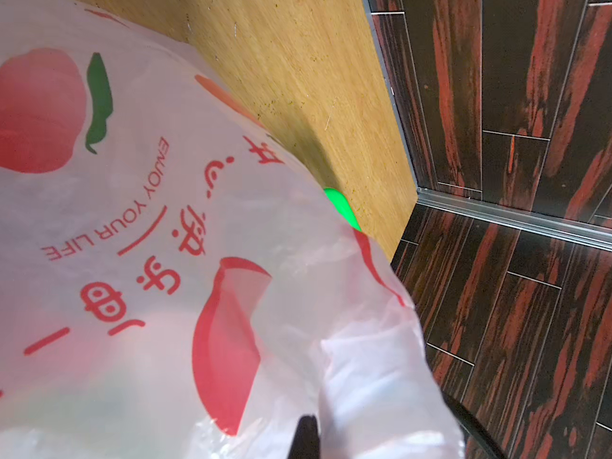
Question: Can you see whether the surface at (602, 115) or the surface at (598, 310) is farther from the camera?
Answer: the surface at (598, 310)

Question: Which of the surface at (571, 334) and the surface at (504, 258) is at the front, depth-wise?
Answer: the surface at (571, 334)

Question: Between the surface at (364, 122) and the surface at (474, 277), which is at greater depth?
Answer: the surface at (474, 277)

